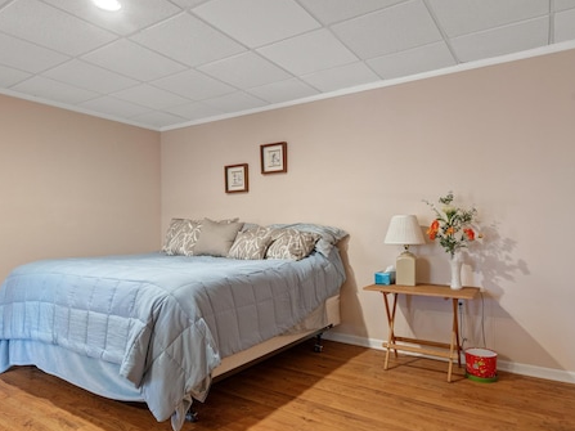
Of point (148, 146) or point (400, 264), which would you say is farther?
point (148, 146)

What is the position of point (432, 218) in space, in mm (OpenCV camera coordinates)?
(1162, 25, 3154)

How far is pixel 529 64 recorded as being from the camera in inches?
110

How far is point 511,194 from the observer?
2846mm

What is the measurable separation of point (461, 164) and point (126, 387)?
2722 millimetres

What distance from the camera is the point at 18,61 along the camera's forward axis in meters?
2.98

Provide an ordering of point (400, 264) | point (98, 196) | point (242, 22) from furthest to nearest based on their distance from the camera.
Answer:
point (98, 196)
point (400, 264)
point (242, 22)

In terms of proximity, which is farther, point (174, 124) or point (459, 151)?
point (174, 124)

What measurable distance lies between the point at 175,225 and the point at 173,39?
1994 mm

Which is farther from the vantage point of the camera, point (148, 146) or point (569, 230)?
point (148, 146)

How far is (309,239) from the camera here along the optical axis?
10.9 ft

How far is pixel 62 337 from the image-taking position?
2.38 metres

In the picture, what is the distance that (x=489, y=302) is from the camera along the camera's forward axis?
9.51 ft

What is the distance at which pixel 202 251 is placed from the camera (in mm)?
3701

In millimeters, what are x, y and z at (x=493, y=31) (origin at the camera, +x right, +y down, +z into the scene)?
(1300, -1156, 2533)

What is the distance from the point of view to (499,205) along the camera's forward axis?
288cm

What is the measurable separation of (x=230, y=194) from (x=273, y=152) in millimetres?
727

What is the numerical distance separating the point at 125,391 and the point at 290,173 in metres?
2.47

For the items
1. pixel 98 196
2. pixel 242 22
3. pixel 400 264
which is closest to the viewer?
pixel 242 22

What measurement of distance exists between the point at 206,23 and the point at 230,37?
8.8 inches

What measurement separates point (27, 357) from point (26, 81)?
224 cm

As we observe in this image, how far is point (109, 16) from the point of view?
2351 millimetres

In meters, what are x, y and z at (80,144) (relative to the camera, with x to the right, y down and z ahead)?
(-2.14, -0.73, 4.18)
